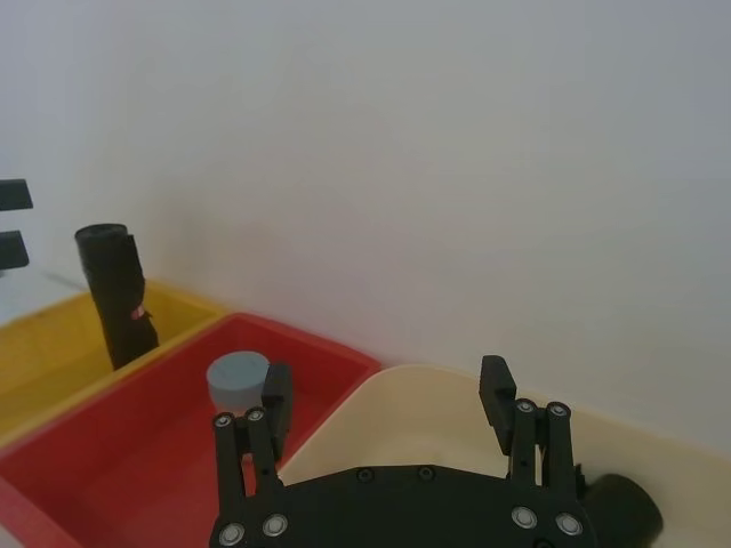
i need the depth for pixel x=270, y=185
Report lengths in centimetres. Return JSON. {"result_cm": 41.4}
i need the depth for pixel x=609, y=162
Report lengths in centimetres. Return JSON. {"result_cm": 27.4}
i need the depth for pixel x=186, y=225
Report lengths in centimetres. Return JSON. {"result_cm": 49.3}
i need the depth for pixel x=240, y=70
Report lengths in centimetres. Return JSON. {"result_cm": 38.7}
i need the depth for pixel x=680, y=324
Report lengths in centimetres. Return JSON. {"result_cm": 28.5}
